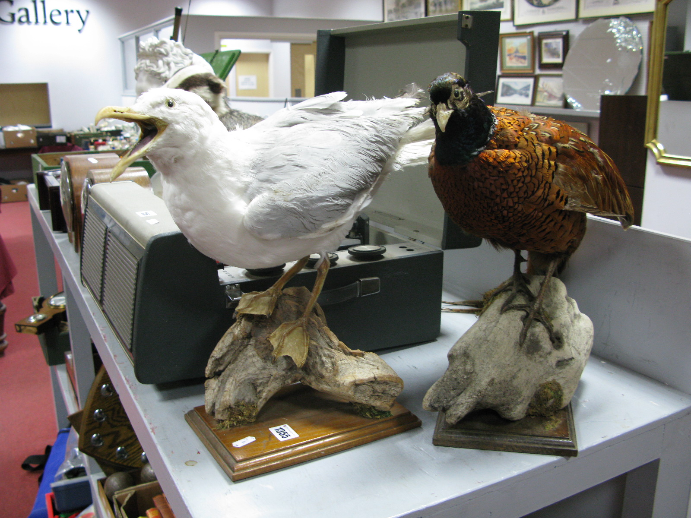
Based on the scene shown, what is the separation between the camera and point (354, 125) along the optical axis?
33.3 inches

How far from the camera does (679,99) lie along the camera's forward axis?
210 centimetres

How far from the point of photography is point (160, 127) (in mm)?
713

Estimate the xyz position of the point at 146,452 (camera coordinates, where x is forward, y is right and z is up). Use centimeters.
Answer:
(93, -33, -32)

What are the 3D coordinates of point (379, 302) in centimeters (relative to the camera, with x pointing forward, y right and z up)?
(114, 7, -9)

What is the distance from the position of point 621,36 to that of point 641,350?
77.9 inches

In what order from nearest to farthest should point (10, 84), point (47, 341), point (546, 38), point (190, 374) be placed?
1. point (190, 374)
2. point (47, 341)
3. point (546, 38)
4. point (10, 84)

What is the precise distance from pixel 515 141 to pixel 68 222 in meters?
1.45

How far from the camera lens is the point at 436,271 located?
119 cm

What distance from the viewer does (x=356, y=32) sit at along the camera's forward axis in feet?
4.33

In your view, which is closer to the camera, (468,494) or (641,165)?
(468,494)

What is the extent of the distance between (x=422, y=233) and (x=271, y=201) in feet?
2.05

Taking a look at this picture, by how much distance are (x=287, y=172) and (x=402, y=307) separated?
504mm

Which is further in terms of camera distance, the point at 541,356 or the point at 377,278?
the point at 377,278

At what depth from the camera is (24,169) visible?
6.39 metres

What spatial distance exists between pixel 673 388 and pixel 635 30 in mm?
2016

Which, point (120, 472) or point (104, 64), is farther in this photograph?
point (104, 64)

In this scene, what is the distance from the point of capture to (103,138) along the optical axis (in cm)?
357

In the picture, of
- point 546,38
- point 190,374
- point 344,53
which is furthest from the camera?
point 546,38

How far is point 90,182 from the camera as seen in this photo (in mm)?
1472

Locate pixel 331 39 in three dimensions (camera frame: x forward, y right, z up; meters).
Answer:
(1.40, -0.04, 0.55)

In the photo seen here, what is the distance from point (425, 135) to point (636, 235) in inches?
18.7

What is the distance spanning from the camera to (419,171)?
131 cm
